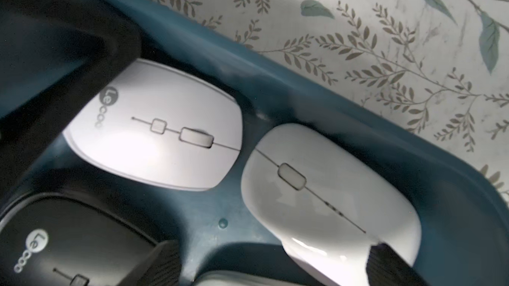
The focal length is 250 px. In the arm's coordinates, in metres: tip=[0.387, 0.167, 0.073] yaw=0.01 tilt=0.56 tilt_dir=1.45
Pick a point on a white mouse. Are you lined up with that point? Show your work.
White mouse: at (157, 131)
Where the gripper would land: (271, 221)
Gap right in the picture ≈ -0.060 m
Gap up in the picture ≈ 0.045 m
Picture right, in the arm's axes = (cos(yaw), sin(yaw)) = (cos(0.01), sin(0.01)) = (1.000, 0.010)
Picture up, in the arm's axes = (-sin(yaw), cos(yaw)) = (-0.010, 1.000)
Move = gap right × picture right + gap up × picture up = -0.060 × (1.000, 0.010) + 0.045 × (-0.010, 1.000) = (-0.060, 0.044) m
New position = tip + move = (0.387, 0.167) + (-0.060, 0.044) = (0.327, 0.211) m
Distance to move = √((-0.060)² + 0.044²) = 0.074 m
Lined up (within 0.02 m)? 0.074 ≥ 0.02, so no
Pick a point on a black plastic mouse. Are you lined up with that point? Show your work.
Black plastic mouse: at (69, 241)
Where the gripper would land: (271, 221)
Gap right in the picture ≈ -0.104 m
Gap up in the picture ≈ -0.009 m
Picture right, in the arm's axes = (cos(yaw), sin(yaw)) = (cos(0.01), sin(0.01)) = (1.000, 0.010)
Picture up, in the arm's axes = (-sin(yaw), cos(yaw)) = (-0.010, 1.000)
Move = gap right × picture right + gap up × picture up = -0.104 × (1.000, 0.010) + (-0.009) × (-0.010, 1.000) = (-0.104, -0.010) m
New position = tip + move = (0.387, 0.167) + (-0.104, -0.010) = (0.283, 0.157) m
Distance to move = √((-0.104)² + (-0.010)²) = 0.104 m
Lined up (within 0.02 m)? 0.104 ≥ 0.02, so no
